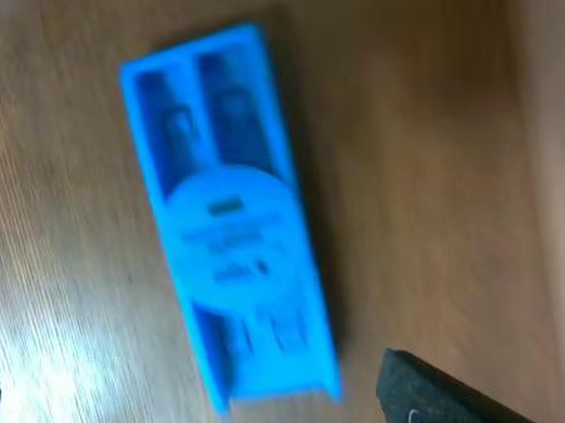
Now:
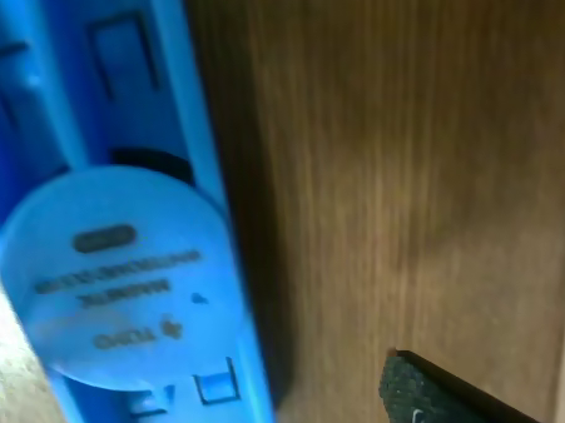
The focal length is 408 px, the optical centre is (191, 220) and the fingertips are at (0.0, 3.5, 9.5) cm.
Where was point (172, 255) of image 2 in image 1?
[263, 217]
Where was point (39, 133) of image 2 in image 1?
[184, 153]
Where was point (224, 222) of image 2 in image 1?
[294, 197]
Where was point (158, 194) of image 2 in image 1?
[256, 180]
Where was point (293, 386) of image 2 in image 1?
[348, 340]
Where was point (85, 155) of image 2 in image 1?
[216, 158]
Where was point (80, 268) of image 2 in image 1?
[209, 223]
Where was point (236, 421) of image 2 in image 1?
[305, 363]
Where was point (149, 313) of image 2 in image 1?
[248, 254]
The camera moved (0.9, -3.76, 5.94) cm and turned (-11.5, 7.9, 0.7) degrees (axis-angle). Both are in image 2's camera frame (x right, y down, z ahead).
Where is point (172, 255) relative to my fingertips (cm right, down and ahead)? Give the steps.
In image 1: (263, 217)
Lens distortion: small
Corrected for the turn = (263, 217) rotated by (11.5, -7.9, -0.7) degrees = (206, 134)
Shift in y = 134 - 255 = -121 px
Pixels from centre = 134 - 220 = -86 px
Depth = (focal length × move down - pixels from centre × move ahead) / shift = (408 × (-3.76) - (-86) × 5.94) / (-121) = (-1534.08 - (-510.84)) / (-121) = -1023.24 / (-121) = 8.5 cm
Right of the camera = (x - centre x) × depth / focal length = (172 - 191) × 8.5 / 408 = -0.4 cm
Down from the camera = (y - centre y) × depth / focal length = (255 - 220) × 8.5 / 408 = 0.7 cm
From the fingertips = (right, down, depth) - fingertips = (-0.4, 0.7, 8.5) - (0.0, 3.5, 9.5) = (-0.4, -2.8, -1.0) cm
Between the fingers? no
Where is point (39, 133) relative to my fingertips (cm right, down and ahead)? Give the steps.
In image 1: (184, 153)
Lens distortion: small
Corrected for the turn = (184, 153) rotated by (11.5, -7.9, -0.7) degrees = (124, 64)
Shift in x = 124 - 39 = 85 px
Pixels from centre = 124 - 191 = -67 px
Depth = (focal length × move right - pixels from centre × move ahead) / shift = (408 × 0.9 - (-67) × 5.94) / 85 = (367.2 - (-397.98)) / 85 = 765.18 / 85 = 9.0 cm
Right of the camera = (x - centre x) × depth / focal length = (39 - 191) × 9.0 / 408 = -3.4 cm
Down from the camera = (y - centre y) × depth / focal length = (133 - 220) × 9.0 / 408 = -1.9 cm
From the fingertips = (right, down, depth) - fingertips = (-3.4, -1.9, 9.0) - (0.0, 3.5, 9.5) = (-3.4, -5.4, -0.5) cm
Between the fingers? no
